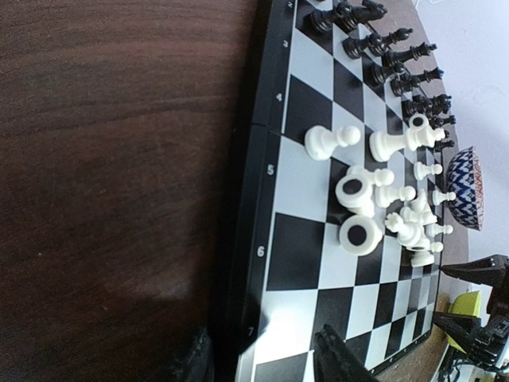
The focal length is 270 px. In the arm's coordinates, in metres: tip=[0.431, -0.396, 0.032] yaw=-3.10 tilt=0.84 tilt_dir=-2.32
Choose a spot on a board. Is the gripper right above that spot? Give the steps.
Board: at (289, 280)
Spot straight below the gripper: (257, 334)
Gap right in the picture ≈ 0.017 m
Gap up in the picture ≈ 0.020 m
Picture right, in the arm's axes = (cos(yaw), sin(yaw)) = (cos(-3.10), sin(-3.10)) = (-0.999, -0.042)
Picture up, in the arm's axes = (-sin(yaw), cos(yaw)) = (0.042, -0.999)
Move = gap right × picture right + gap up × picture up = 0.017 × (-0.999, -0.042) + 0.020 × (0.042, -0.999) = (-0.016, -0.021) m
Target = tip + move = (0.431, -0.396) + (-0.016, -0.021) = (0.415, -0.417) m
Distance to move = √((-0.016)² + (-0.021)²) = 0.026 m
Lined up (within 0.02 m)? 0.026 ≥ 0.02, so no
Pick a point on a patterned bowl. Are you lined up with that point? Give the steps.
Patterned bowl: at (464, 171)
Spot straight below the gripper: (257, 334)
Gap right in the picture ≈ 0.288 m
Gap up in the picture ≈ 0.107 m
Picture right, in the arm's axes = (cos(yaw), sin(yaw)) = (cos(-3.10), sin(-3.10)) = (-0.999, -0.042)
Picture up, in the arm's axes = (-sin(yaw), cos(yaw)) = (0.042, -0.999)
Move = gap right × picture right + gap up × picture up = 0.288 × (-0.999, -0.042) + 0.107 × (0.042, -0.999) = (-0.283, -0.119) m
Target = tip + move = (0.431, -0.396) + (-0.283, -0.119) = (0.148, -0.515) m
Distance to move = √((-0.283)² + (-0.119)²) = 0.307 m
Lined up (within 0.02 m)? 0.307 ≥ 0.02, so no
